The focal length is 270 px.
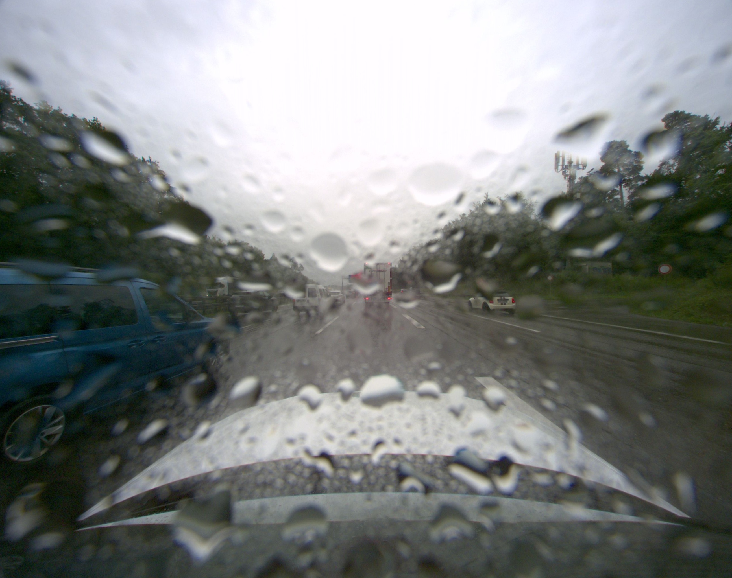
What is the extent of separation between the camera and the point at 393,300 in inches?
995

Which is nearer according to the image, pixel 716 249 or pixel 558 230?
pixel 716 249

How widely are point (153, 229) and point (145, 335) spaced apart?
222ft

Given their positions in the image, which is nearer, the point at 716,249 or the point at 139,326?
the point at 139,326

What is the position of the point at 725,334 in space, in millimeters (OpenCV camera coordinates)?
(13685, 1809, 10594)

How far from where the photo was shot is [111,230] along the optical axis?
151 ft

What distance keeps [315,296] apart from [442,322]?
8.02 metres

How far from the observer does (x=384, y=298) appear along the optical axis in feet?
83.6

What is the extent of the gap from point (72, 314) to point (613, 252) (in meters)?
50.9

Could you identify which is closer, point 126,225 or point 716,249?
point 716,249

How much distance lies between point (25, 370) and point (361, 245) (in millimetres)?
23426

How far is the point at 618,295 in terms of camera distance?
27.2 metres

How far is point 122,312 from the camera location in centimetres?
333

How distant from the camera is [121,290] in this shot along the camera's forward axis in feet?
11.2

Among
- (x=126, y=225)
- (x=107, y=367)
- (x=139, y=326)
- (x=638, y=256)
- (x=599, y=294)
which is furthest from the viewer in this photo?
(x=126, y=225)

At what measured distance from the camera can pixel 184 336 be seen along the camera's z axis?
4.31m

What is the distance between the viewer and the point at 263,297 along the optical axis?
1637cm

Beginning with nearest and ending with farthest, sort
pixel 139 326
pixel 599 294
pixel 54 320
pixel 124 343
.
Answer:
pixel 54 320 < pixel 124 343 < pixel 139 326 < pixel 599 294

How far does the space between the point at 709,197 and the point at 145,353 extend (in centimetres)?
2844

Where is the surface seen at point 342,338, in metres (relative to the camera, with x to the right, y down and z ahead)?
(-0.89, 1.56, 8.44)

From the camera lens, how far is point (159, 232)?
6107cm

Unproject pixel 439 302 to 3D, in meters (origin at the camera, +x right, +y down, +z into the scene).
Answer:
(9.76, 2.10, 39.18)

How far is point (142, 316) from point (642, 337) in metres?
11.9
